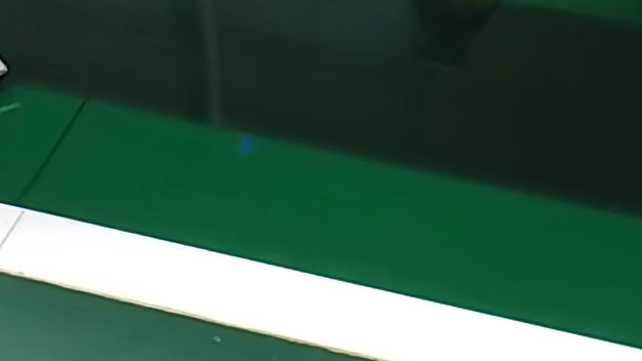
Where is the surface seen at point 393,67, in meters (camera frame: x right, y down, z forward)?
(0.134, -0.210, 1.140)

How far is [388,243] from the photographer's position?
0.43 meters

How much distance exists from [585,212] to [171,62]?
0.55 m

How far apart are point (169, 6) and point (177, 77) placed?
0.331 feet

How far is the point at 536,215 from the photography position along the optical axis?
0.41 metres

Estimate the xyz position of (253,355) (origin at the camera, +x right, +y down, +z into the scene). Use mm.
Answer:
(-35, 91, 322)

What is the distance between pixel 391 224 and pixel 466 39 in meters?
0.80

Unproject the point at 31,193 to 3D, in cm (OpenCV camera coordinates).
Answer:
(-17.6, 0.8, 37.6)

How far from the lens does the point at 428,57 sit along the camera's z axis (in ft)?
3.80

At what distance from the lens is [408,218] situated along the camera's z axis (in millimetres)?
431

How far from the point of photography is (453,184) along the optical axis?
0.43 meters

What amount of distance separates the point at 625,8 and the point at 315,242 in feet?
1.31

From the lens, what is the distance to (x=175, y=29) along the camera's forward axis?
0.76 meters

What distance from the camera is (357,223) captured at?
432mm

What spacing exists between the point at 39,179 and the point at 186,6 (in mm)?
419

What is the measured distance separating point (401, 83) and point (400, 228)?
783mm

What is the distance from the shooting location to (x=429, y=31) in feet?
3.71

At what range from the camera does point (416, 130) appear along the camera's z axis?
1.25 m
